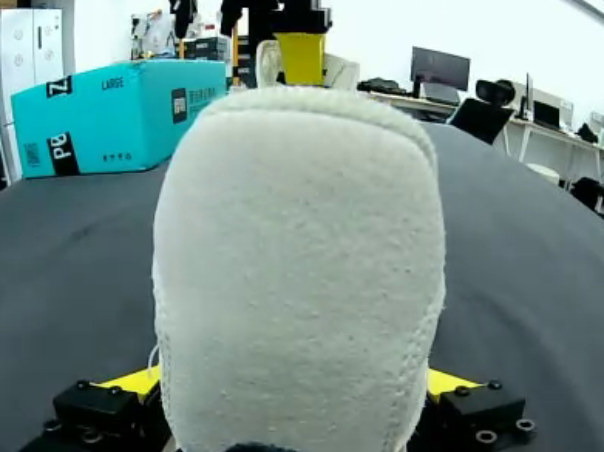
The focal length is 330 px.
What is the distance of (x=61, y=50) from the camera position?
225.4 centimetres

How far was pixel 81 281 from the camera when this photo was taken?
18.9 centimetres

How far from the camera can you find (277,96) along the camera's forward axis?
2.19 inches

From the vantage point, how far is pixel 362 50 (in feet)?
9.195

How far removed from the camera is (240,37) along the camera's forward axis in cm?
238.4

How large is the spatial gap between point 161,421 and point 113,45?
4.116 m

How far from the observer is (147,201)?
12.48 inches

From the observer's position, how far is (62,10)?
82.75 inches

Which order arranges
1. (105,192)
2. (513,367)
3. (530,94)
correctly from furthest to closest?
(530,94)
(105,192)
(513,367)

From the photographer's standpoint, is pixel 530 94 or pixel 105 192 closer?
pixel 105 192

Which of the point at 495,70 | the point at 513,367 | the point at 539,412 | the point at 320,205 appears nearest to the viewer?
the point at 320,205

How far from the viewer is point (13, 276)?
7.23 inches

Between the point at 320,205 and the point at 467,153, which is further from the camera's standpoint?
the point at 467,153

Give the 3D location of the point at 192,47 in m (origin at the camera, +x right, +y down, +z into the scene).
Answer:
(-0.949, -1.600, 2.459)

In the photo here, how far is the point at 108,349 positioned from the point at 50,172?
44.2cm

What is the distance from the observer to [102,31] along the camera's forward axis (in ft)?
8.835

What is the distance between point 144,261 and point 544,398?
0.873 feet

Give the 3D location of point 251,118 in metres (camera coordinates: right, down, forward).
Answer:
(-0.009, -0.019, 0.055)

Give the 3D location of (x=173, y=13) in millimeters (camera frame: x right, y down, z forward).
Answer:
(-1016, -1755, 2091)

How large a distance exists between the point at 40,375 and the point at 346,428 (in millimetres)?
161

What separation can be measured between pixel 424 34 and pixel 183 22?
222.6 cm

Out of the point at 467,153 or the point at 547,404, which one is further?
the point at 467,153

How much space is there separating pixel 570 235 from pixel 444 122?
8.224 ft
